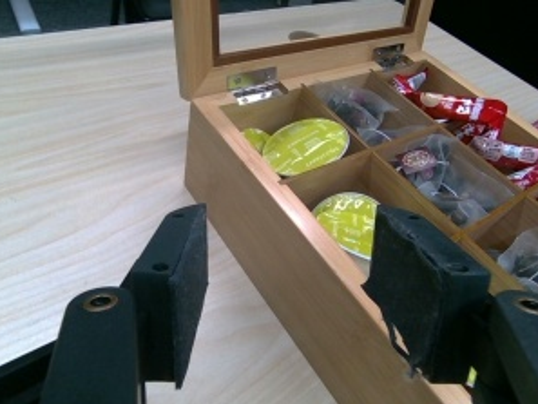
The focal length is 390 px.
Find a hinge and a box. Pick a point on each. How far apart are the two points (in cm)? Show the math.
Hinge: pixel (252, 86), depth ~ 25.6 cm
Box: pixel (307, 274), depth ~ 19.4 cm
Gap in the image plane ~ 11.7 cm
Depth gap = 25.6 - 19.4 = 6.2 cm
Distance = sqrt(gap in the image plane**2 + depth gap**2) = sqrt(11.7**2 + 6.2**2) = 13.2 cm
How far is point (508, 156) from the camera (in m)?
0.27
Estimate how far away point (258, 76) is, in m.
0.26
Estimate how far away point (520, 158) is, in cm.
27.0
